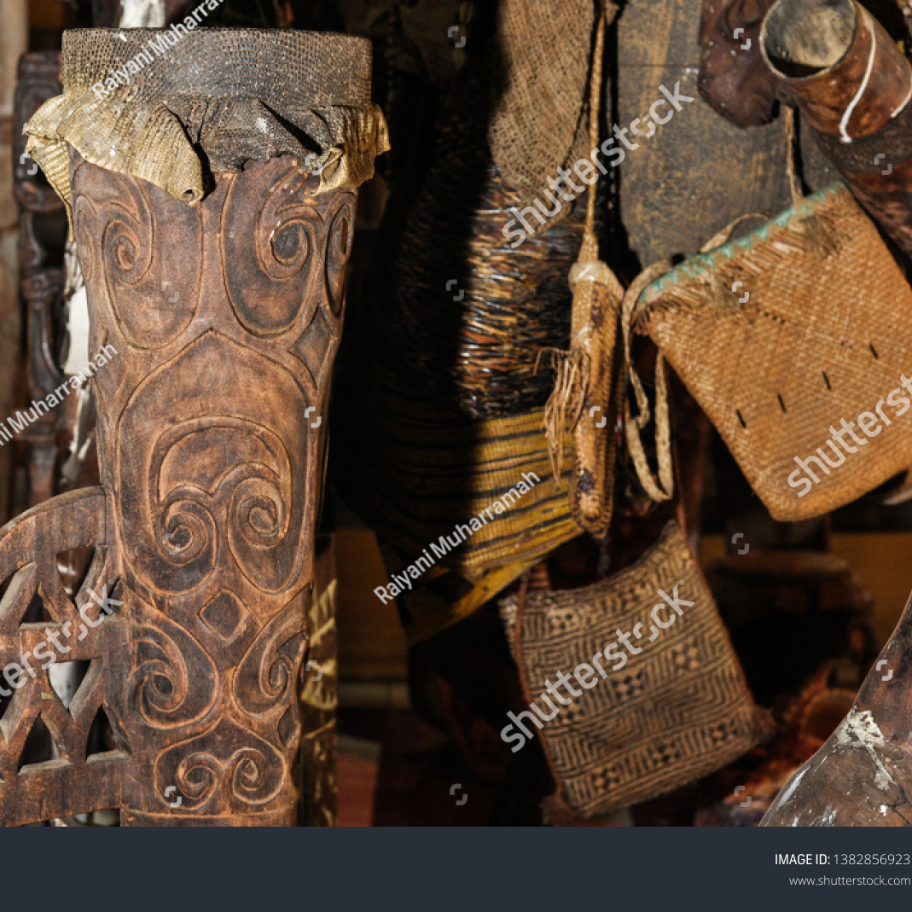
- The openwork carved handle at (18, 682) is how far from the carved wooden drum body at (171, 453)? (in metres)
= 0.18
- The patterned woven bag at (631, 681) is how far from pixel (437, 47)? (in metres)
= 0.59
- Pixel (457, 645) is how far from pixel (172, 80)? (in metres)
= 1.07
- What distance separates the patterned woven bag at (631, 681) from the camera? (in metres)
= 1.68
